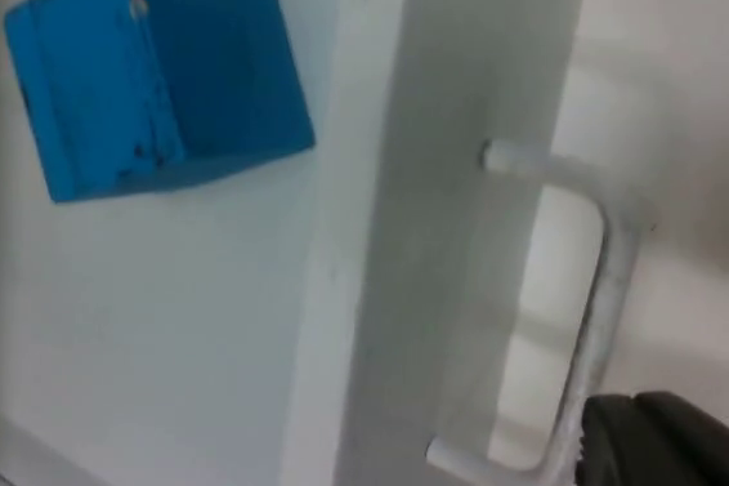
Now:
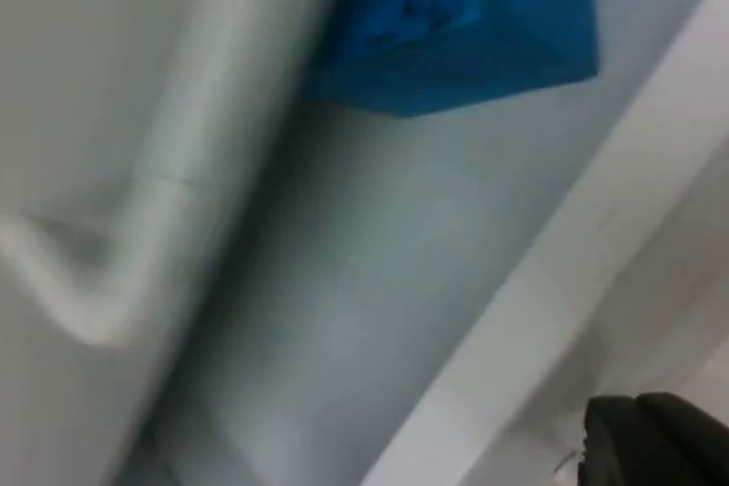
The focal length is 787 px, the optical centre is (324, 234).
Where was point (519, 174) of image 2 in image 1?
hidden
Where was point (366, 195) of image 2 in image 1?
[14, 213]
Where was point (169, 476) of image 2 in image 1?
out of view
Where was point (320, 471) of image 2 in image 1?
[54, 414]
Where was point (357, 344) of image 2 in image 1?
[43, 315]
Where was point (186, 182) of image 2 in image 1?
out of view
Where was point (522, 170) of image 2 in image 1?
hidden
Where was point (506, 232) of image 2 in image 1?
[84, 202]
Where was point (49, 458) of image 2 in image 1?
out of view
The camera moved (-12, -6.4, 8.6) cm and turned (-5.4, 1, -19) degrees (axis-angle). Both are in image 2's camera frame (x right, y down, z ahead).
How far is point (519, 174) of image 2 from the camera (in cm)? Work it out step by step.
Same point in image 1: hidden, so can't triangulate
Estimated depth ≈ 18.6 cm
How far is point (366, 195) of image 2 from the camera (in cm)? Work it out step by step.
Same point in image 1: (14, 213)
Lens distortion: small
Without the rotation = (14, 213) rotated by (5.4, -1, 19) degrees = (31, 35)
Disparity in x = 31 − 366 = -335 px
Pixels from centre = 31 − 324 = -293 px
Depth = (focal length × move right − pixels from centre × move ahead) ÷ disparity = (787 × (-12) − (-293) × 8.6) ÷ (-335) = (-9444 − (-2519.8)) ÷ (-335) = -6924.2 ÷ (-335) = 20.7 cm
